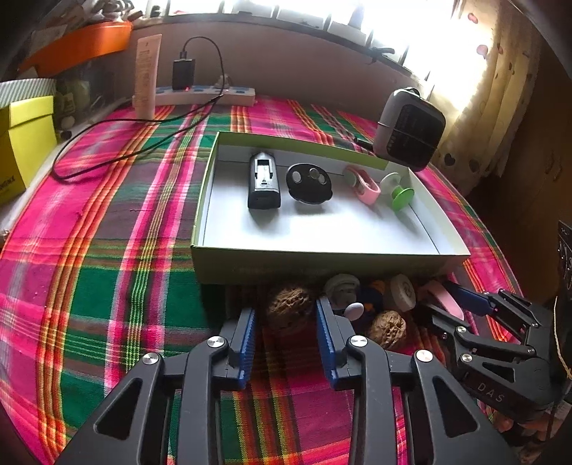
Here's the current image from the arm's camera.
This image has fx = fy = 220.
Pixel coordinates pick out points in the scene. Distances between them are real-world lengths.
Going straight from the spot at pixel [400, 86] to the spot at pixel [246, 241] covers 73.6 centimetres.
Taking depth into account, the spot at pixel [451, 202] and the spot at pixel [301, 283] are 37.4 centimetres apart.
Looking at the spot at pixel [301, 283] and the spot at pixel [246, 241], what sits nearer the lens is the spot at pixel [301, 283].
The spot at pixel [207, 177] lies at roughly 15.0 centimetres from the camera.
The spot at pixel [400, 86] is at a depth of 50.7 centimetres.
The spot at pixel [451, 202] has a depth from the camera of 32.2 centimetres.
